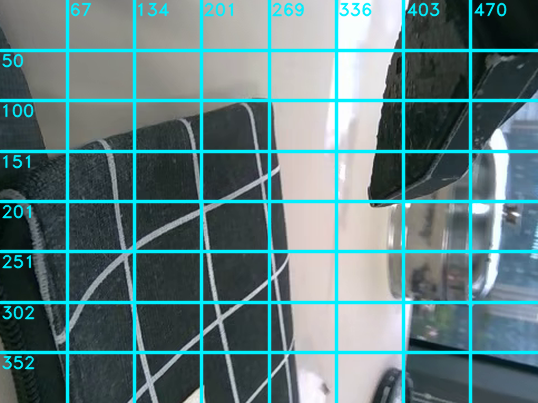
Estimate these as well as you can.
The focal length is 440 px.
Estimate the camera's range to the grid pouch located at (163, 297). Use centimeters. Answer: 11.7
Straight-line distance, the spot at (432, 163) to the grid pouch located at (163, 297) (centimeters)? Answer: 7.8
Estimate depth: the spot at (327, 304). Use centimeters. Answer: 27.5
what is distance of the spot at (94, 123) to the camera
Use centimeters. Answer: 10.0
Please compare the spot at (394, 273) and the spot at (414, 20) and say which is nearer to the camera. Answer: spot at (414, 20)
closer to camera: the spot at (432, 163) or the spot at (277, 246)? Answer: spot at (432, 163)
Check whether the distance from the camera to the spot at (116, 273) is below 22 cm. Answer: Yes.
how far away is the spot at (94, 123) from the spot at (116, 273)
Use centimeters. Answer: 3.5
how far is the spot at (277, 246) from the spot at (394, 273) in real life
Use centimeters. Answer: 29.9
